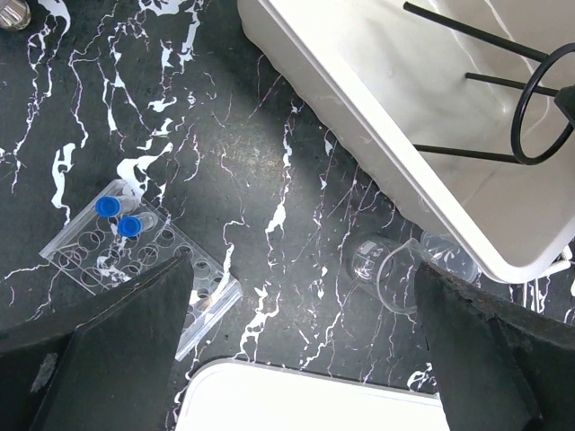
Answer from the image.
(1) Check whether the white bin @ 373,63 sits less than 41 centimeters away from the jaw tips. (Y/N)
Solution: Y
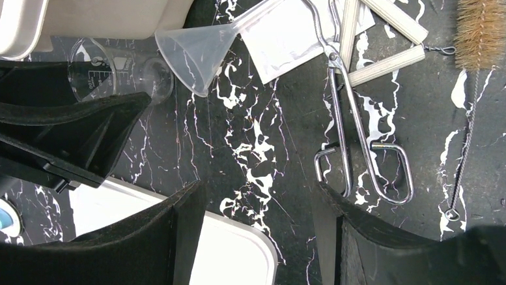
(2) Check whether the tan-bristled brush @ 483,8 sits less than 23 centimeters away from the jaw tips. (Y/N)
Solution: Y
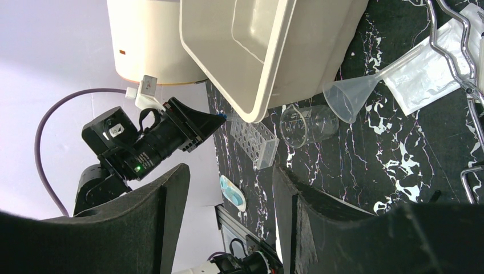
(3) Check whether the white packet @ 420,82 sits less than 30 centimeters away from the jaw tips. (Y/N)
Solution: Y
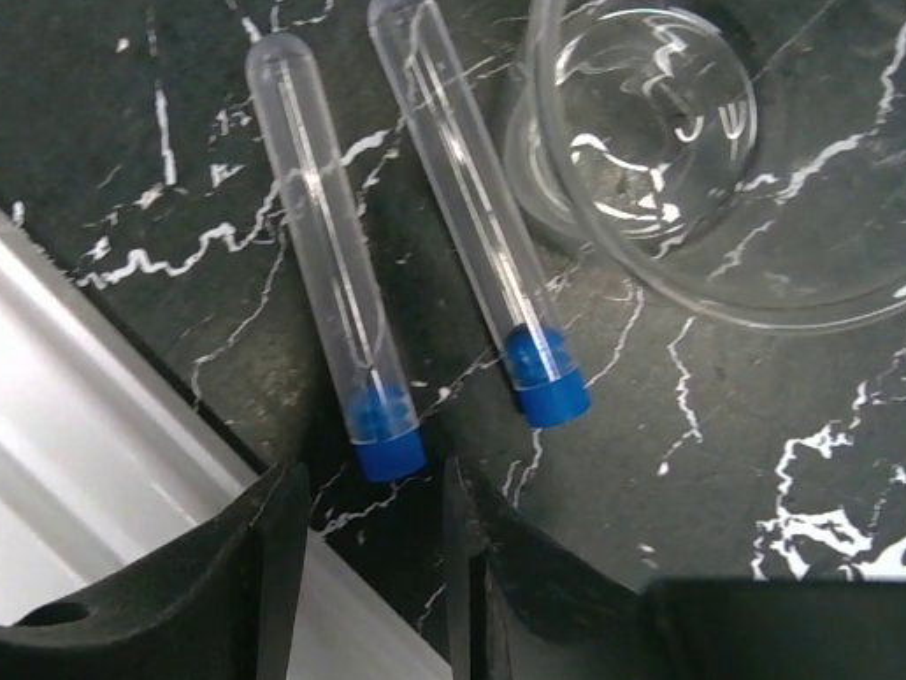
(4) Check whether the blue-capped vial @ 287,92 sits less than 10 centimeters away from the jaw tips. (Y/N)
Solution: Y
